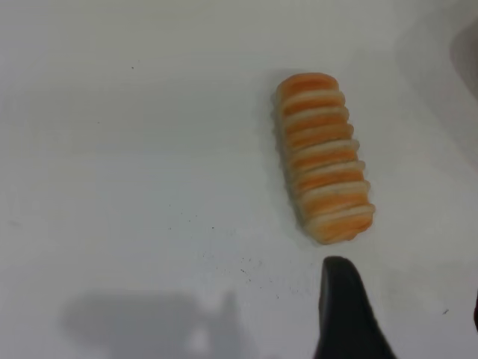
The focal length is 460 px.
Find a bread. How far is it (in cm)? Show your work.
Position in the image: (329, 186)
Endpoints: (300, 74), (343, 240)
Apparent size = √((343 − 300)² + (240 − 74)²) = 171 px
True size ≈ 12.1 cm
Distance = focal length × true size / apparent size = 460 × 12.1 / 171 = 32.5 cm
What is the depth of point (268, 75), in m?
0.39
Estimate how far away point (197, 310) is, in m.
0.31
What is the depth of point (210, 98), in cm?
37.0
